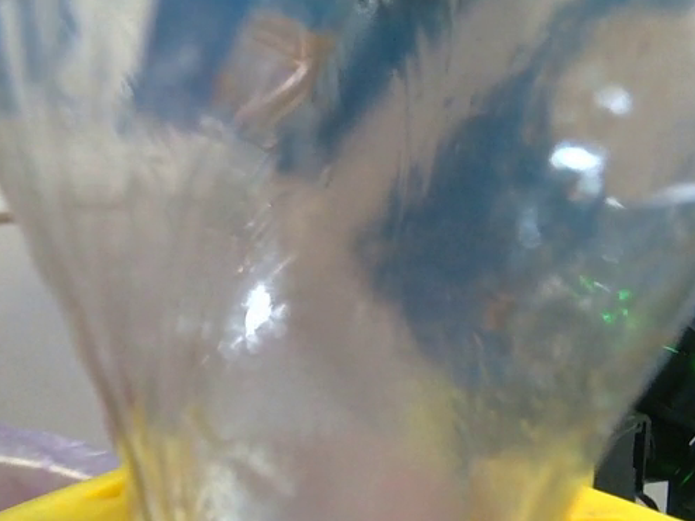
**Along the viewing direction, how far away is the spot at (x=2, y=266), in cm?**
Somewhere near 59.8 centimeters.

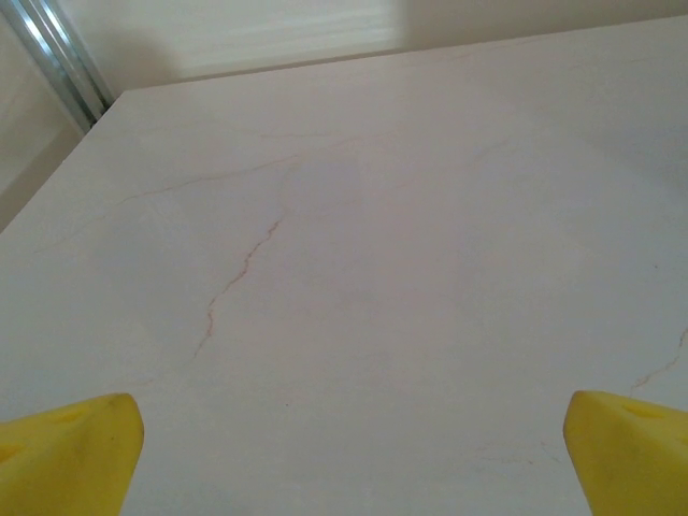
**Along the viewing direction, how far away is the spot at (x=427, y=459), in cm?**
Somewhere near 15.3 centimeters.

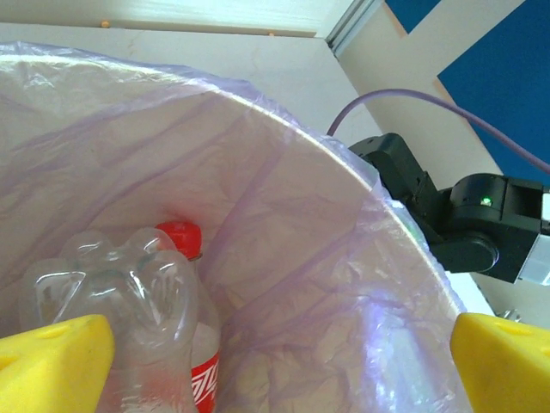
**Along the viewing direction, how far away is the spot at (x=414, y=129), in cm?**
Somewhere near 75.2 centimeters.

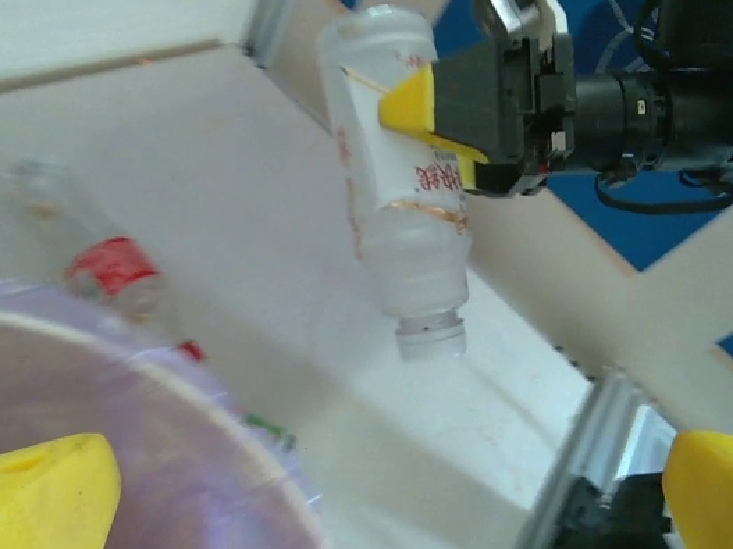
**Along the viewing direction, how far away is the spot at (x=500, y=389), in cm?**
Somewhere near 64.4 centimeters.

